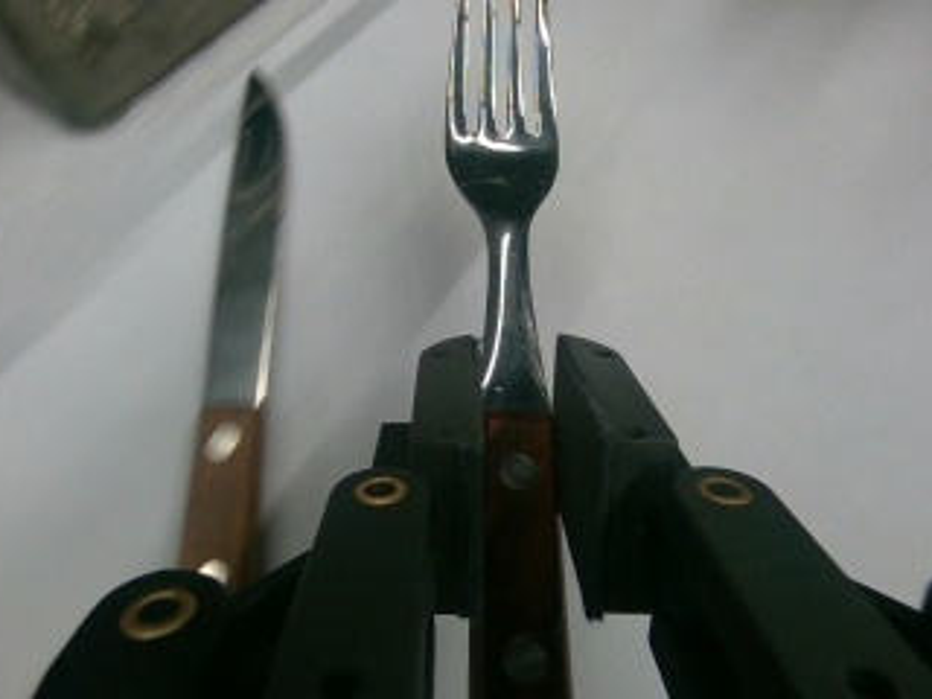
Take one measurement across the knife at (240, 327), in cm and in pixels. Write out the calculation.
Actual size ≈ 1.4 cm
Edge pixels: (210, 326), (271, 330)
Size in the image = √((271 - 210)² + (330 - 326)²) = 61 px
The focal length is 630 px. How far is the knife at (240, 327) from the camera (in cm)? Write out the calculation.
Depth = focal length · actual size / size in the image = 630 · 1.4 / 61 = 14.5 cm
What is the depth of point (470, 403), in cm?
8.5
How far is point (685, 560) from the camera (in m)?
0.06
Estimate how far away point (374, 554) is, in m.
0.06
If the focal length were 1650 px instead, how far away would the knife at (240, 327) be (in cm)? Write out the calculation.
Depth = focal length · actual size / size in the image = 1650 · 1.4 / 61 = 37.9 cm
